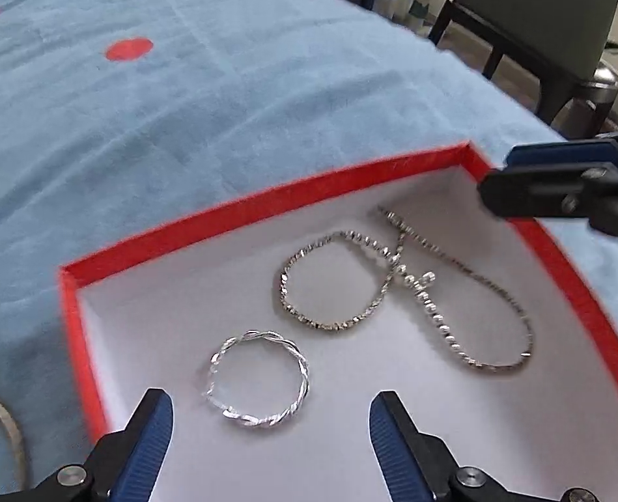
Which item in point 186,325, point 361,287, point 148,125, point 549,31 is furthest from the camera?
point 549,31

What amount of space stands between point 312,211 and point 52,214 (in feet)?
0.448

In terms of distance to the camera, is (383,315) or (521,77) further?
(521,77)

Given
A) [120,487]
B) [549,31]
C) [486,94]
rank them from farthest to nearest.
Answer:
[549,31] > [486,94] > [120,487]

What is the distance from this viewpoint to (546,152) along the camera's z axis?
0.480 feet

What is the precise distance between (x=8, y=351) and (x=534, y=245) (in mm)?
249

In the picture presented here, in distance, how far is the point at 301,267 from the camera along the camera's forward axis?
0.183 m

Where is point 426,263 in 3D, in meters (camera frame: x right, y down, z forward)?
(0.058, 0.005, 0.194)

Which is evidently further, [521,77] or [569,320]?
[521,77]

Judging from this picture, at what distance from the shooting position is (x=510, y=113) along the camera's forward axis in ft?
1.038

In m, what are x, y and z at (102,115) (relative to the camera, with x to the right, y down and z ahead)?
(-0.136, -0.095, 0.235)

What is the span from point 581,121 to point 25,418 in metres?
1.432

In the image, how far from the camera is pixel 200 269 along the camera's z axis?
6.64 inches

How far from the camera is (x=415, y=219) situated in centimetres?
20.7

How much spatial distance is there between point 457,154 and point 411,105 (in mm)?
97

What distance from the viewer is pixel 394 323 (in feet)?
0.572

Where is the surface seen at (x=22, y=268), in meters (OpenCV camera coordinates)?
(-0.138, 0.005, 0.159)

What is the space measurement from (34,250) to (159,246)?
0.265 ft

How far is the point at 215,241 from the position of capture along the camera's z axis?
0.162 meters

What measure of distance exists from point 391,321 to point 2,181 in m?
0.236

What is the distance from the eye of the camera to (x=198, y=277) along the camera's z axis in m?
0.170

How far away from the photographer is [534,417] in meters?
0.156

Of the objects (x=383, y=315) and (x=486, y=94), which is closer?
(x=383, y=315)
